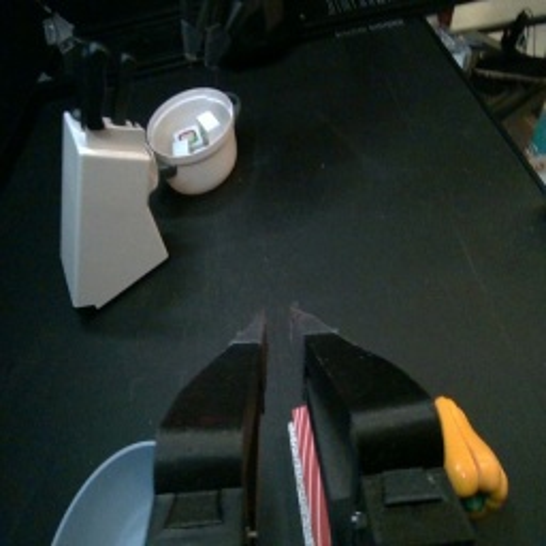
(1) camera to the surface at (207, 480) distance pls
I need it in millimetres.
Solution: 69
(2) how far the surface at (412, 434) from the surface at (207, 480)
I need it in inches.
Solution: 1.7
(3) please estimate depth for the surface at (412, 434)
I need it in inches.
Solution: 2.8
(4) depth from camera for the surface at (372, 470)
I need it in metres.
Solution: 0.071
